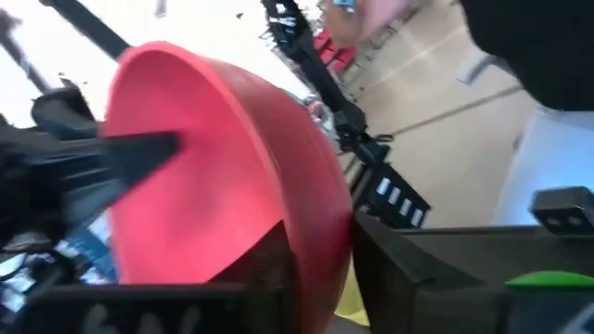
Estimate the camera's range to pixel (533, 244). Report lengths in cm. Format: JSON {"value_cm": 33.0}
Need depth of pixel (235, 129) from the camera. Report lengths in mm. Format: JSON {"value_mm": 149}
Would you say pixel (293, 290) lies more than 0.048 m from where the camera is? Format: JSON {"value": true}
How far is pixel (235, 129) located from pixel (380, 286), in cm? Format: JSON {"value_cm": 10.3}
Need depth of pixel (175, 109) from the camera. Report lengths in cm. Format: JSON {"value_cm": 15.5}
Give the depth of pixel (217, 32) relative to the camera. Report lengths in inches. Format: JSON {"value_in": 108.9}
